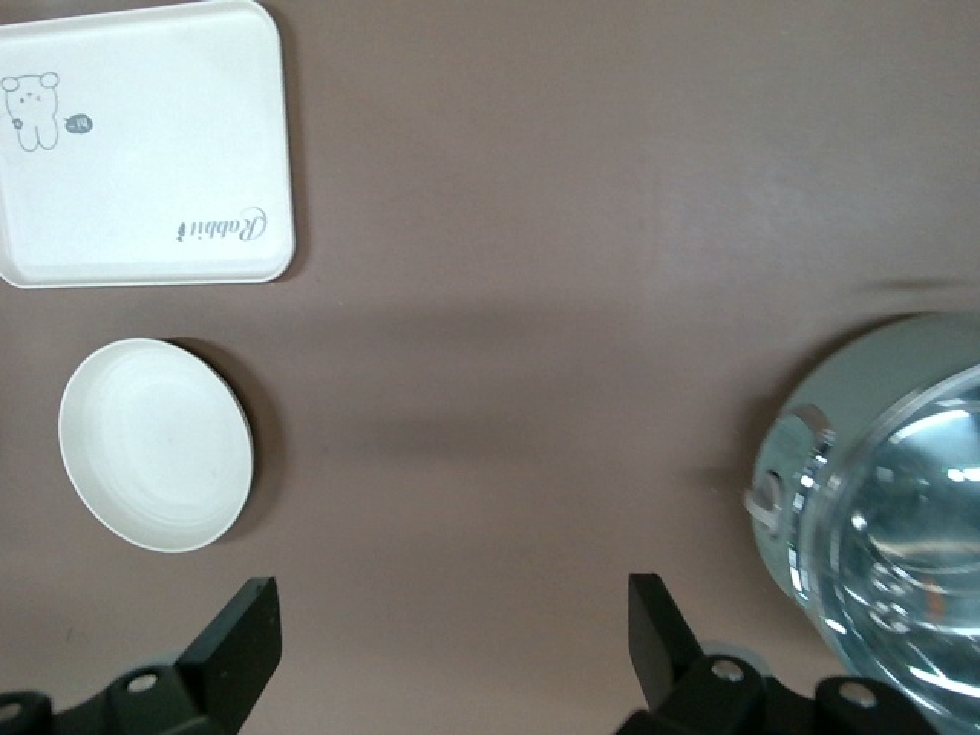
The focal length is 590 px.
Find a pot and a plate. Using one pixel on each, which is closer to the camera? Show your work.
Pot: at (888, 506), depth: about 39.0 cm
Plate: at (155, 444), depth: about 55.0 cm
Comparison: 39.0 < 55.0
Closer to the camera: pot
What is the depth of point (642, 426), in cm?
45.8
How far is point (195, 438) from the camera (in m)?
0.538
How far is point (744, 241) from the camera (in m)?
0.421
